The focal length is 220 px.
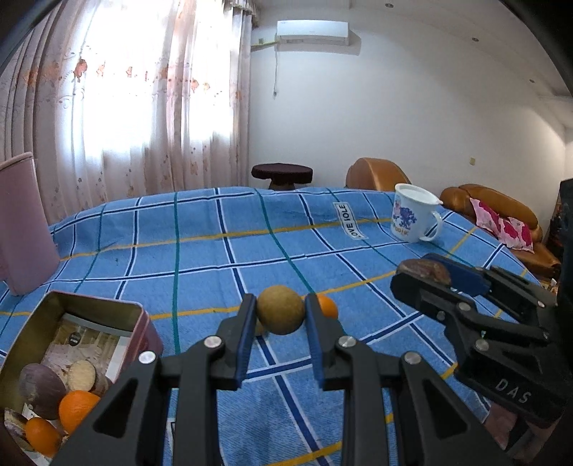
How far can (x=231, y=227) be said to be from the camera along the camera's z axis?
1.165 ft

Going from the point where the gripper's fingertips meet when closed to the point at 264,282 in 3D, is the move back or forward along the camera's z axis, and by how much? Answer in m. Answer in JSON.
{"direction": "forward", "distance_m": 0.129}

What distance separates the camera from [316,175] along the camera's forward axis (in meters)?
2.40

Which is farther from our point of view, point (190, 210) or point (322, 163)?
point (322, 163)

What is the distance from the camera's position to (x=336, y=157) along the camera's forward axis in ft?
7.43

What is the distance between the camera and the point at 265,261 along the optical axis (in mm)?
299

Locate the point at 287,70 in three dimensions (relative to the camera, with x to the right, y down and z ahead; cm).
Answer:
(8.0, -197.7, 190.5)

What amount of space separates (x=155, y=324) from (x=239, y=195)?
0.868 ft

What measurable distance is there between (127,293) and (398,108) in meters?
2.71

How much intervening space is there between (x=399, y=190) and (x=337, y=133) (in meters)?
2.15

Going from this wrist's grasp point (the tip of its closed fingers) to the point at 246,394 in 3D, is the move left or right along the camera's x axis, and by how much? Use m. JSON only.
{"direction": "left", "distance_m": 0.025}

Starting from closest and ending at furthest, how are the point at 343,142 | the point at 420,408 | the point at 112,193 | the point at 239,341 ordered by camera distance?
the point at 420,408 → the point at 239,341 → the point at 112,193 → the point at 343,142

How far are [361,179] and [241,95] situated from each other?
5.039 ft

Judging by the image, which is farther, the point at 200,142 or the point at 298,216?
the point at 200,142

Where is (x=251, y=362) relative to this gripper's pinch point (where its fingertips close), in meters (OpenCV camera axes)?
(-0.023, 0.064, 0.034)

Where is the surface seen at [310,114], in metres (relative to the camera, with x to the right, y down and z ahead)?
(0.342, -1.454, 2.112)

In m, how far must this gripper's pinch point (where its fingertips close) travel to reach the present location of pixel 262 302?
0.02

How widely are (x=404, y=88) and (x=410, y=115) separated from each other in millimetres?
339

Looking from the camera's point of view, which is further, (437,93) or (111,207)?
(437,93)

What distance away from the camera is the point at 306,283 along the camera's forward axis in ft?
0.86

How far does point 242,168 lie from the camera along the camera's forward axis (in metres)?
2.30

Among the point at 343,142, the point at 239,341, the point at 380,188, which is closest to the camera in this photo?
the point at 239,341

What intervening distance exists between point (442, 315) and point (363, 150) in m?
2.49

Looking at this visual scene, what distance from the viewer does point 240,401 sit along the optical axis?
0.13 metres

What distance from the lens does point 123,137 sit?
33.35 inches

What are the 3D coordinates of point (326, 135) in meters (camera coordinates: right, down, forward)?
(0.513, -1.218, 2.185)

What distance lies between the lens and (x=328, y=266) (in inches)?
11.63
